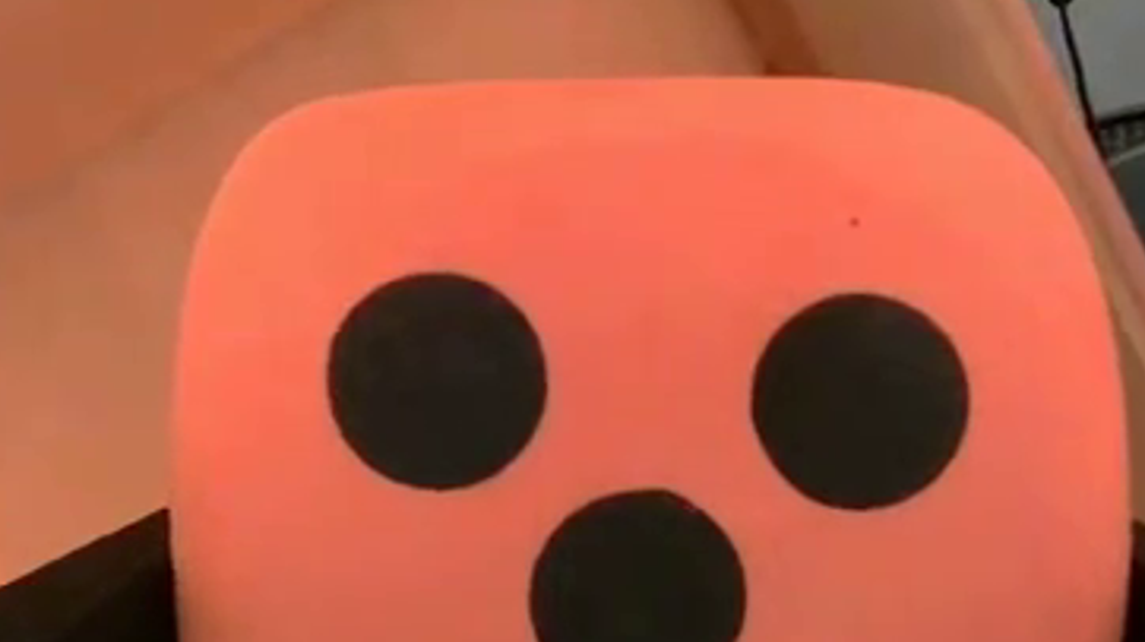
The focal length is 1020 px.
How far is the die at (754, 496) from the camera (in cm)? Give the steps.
Physical size ~ 7.3 cm
Opposite edges: (172, 496), (1127, 496)
Size in pixels = 1127 - 172 = 955 px
Depth = focal length * physical size / size in pixels = 1020 * 7.3 / 955 = 7.8 cm
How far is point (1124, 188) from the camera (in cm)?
42.6
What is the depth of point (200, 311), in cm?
7.8
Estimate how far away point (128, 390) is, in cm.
17.0
